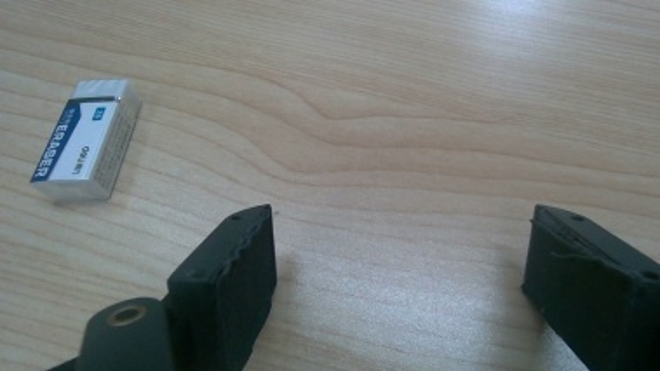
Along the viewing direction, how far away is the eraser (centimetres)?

Maybe 11.6cm.

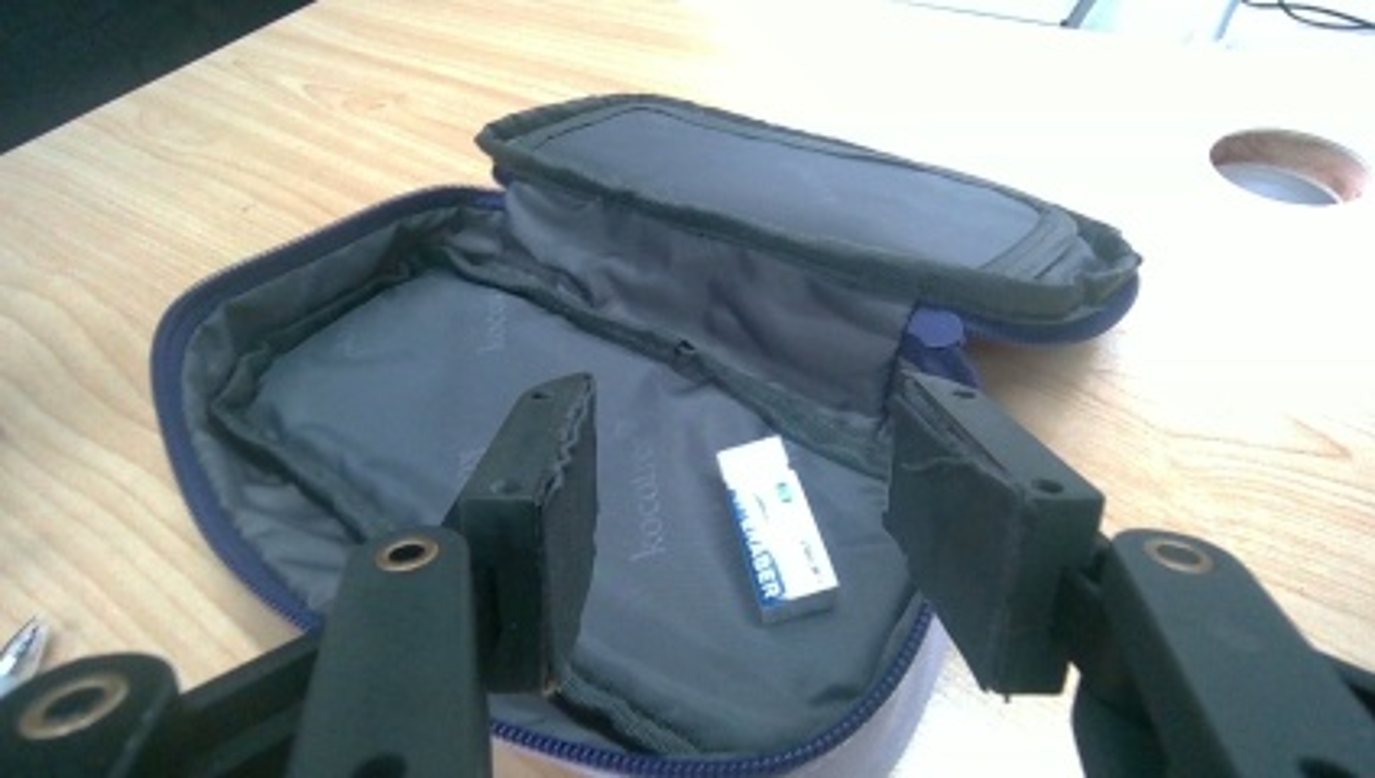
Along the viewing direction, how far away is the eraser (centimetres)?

Maybe 16.4cm.

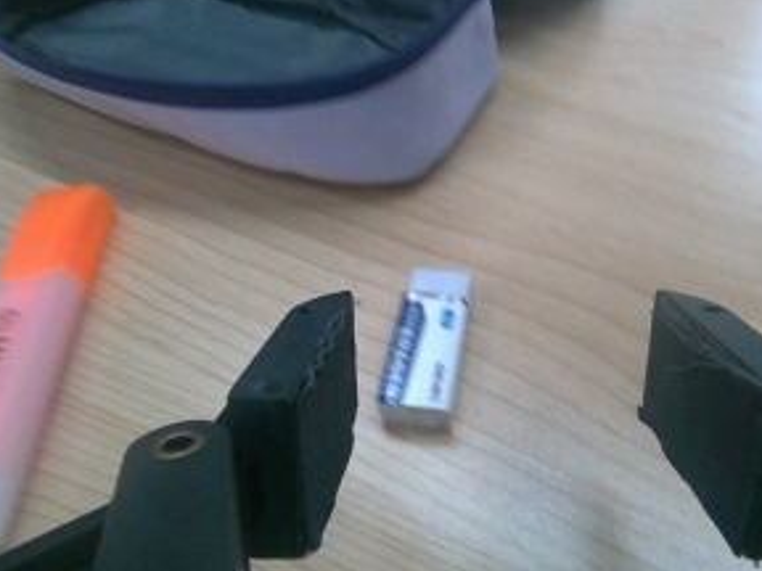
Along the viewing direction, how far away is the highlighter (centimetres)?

Maybe 15.0cm.

